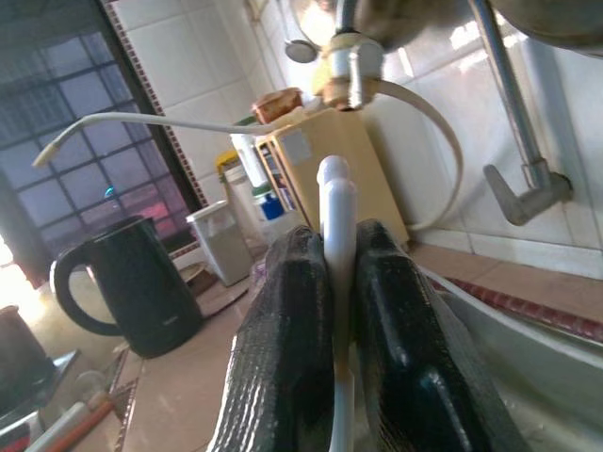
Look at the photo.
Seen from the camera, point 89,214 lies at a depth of 119.4 cm.
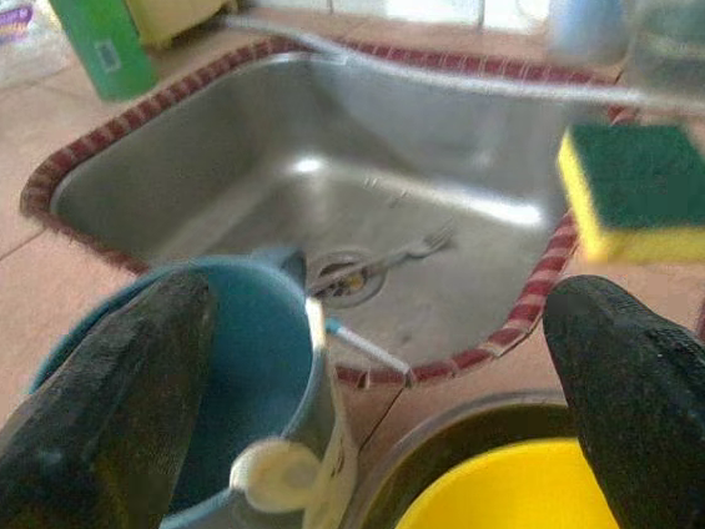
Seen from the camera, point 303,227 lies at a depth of 58.4 cm.
